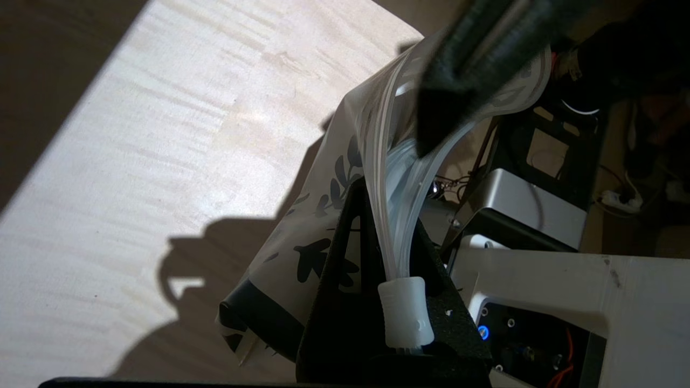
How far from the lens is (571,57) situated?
41.6 cm

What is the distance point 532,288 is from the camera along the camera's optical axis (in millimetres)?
283

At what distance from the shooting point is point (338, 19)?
0.273 m

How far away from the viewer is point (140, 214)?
21.5 cm

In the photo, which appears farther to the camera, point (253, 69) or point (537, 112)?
point (537, 112)

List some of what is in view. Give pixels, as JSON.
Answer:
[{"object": "zip strip", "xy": [380, 180]}]

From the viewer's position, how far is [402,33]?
0.291m

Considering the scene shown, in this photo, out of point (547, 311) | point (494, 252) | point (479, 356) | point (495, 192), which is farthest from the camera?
point (495, 192)

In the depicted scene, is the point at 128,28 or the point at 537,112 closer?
the point at 128,28

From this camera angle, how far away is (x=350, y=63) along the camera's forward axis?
0.892 ft

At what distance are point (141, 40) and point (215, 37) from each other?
4.6 centimetres

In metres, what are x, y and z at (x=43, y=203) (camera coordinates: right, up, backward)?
(-0.174, -0.002, -0.201)

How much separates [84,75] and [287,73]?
0.127 m

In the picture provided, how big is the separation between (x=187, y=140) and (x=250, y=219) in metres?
0.066

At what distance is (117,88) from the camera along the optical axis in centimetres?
22.0

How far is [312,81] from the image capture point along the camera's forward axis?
0.261 meters

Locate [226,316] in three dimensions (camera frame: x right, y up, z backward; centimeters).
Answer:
(-3.5, -3.5, -10.5)

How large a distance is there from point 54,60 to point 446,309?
0.264 meters
